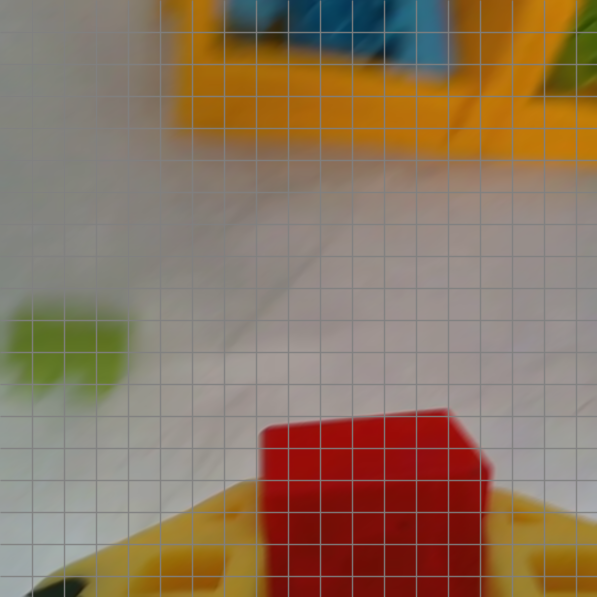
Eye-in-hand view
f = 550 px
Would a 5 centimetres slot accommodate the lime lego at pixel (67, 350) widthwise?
Yes
